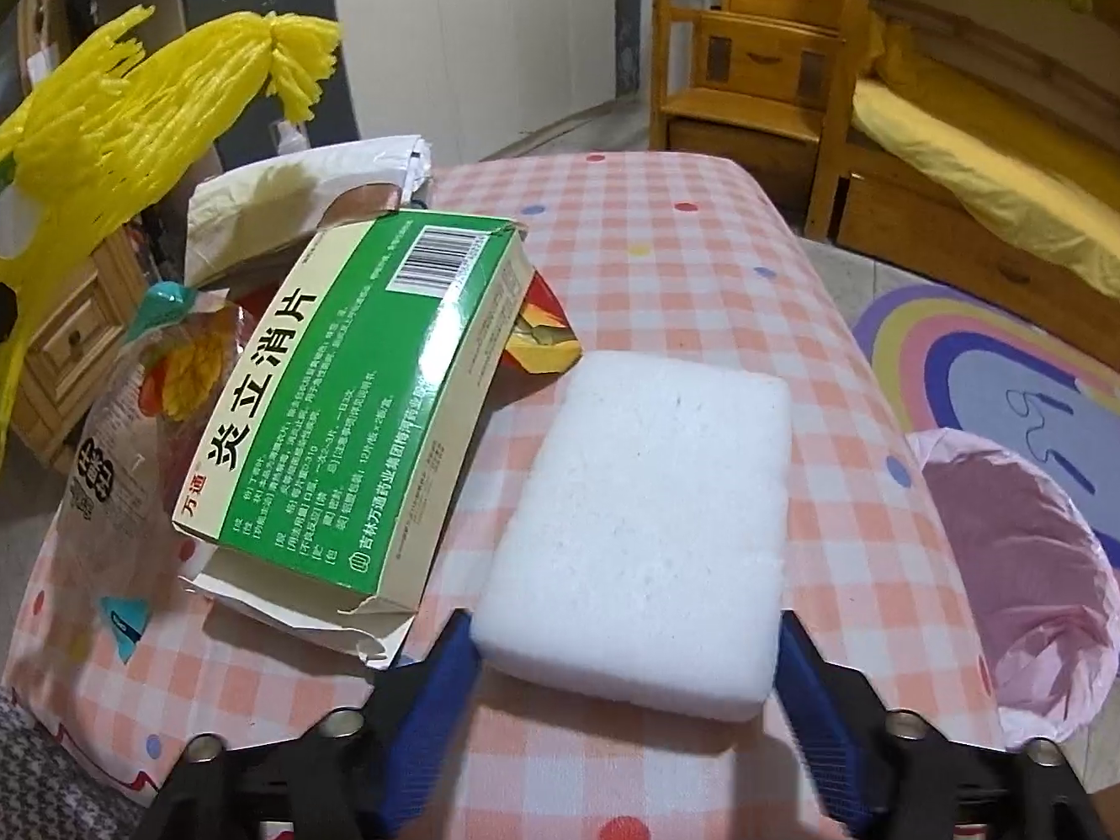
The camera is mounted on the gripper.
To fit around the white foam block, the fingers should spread 65 millimeters.
